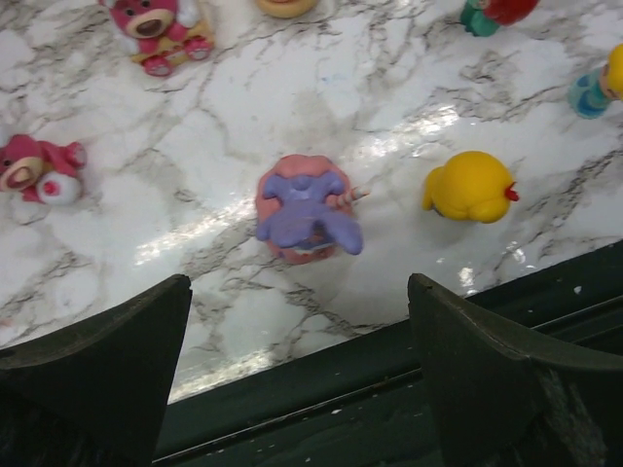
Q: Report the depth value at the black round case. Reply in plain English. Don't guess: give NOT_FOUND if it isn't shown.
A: NOT_FOUND
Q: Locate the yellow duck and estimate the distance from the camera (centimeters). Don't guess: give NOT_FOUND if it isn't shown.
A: (468, 185), 18.0 centimetres
